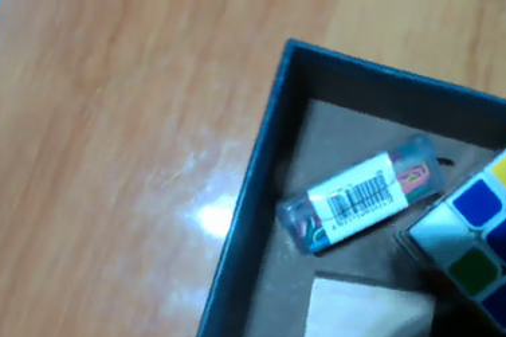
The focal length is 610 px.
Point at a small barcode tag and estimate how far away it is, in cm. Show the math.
Pixel: (359, 196)
Edges: (320, 216), (395, 180)
Apparent span = sqrt((395 - 320)**2 + (216 - 180)**2) = 83 px
Real span ~ 3.5 cm
Depth = focal length * real span / apparent span = 610 * 3.5 / 83 = 25.7 cm
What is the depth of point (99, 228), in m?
0.295
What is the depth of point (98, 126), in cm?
29.6
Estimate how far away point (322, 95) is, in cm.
27.9
